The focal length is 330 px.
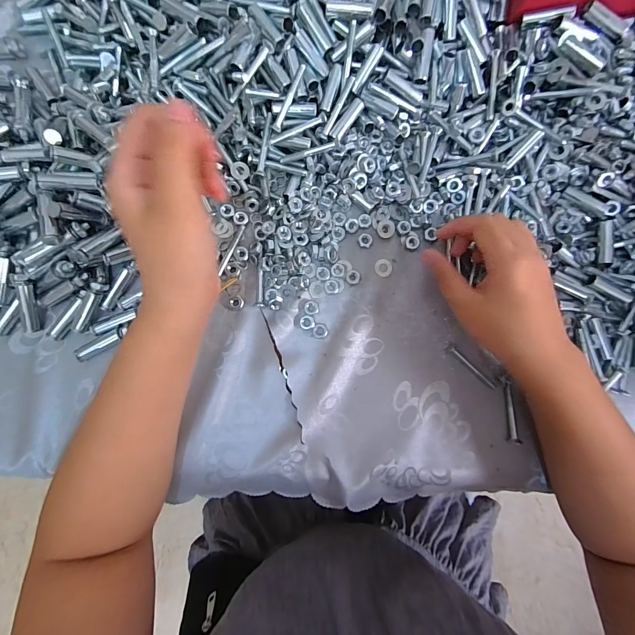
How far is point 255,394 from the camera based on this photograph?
294 millimetres

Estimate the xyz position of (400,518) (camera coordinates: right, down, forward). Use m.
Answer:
(0.103, 0.250, 0.411)

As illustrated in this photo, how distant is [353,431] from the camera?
0.294 metres

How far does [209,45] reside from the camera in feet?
0.910

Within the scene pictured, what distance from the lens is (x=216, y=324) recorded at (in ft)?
0.985

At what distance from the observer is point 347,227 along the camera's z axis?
309 mm

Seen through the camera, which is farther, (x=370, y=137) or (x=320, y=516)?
(x=320, y=516)

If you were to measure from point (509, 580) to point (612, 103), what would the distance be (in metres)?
1.296

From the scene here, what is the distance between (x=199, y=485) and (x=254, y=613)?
0.340ft

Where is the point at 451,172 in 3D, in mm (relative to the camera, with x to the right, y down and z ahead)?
(127, -138, 315)

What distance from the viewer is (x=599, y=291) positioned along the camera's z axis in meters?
0.305

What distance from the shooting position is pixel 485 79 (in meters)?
0.300

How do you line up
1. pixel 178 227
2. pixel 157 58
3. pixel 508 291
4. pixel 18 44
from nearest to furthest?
pixel 178 227, pixel 508 291, pixel 157 58, pixel 18 44

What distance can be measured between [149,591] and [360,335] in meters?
0.256

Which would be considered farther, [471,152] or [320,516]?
[320,516]

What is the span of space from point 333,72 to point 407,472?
360 mm

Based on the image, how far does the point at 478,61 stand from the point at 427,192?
118 millimetres

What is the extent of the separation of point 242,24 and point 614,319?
421mm

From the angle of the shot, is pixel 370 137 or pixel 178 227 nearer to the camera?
pixel 178 227

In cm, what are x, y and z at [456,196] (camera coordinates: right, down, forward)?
(13.3, -11.6, 31.8)

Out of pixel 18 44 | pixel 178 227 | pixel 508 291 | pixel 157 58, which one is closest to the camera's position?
pixel 178 227

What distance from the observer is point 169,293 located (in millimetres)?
192

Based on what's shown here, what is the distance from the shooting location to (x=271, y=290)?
0.302 m
